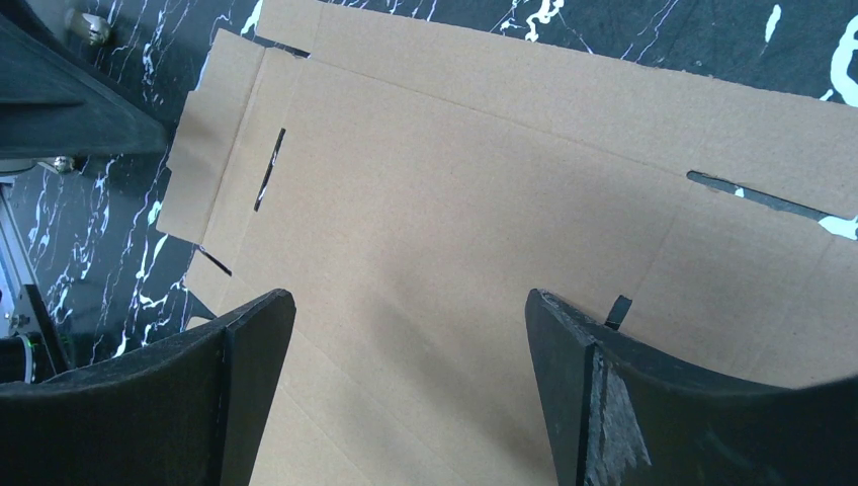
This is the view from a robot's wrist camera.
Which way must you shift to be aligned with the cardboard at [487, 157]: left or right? Right.
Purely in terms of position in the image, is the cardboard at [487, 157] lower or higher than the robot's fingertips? Higher.
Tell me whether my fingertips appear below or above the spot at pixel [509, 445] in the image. Above.
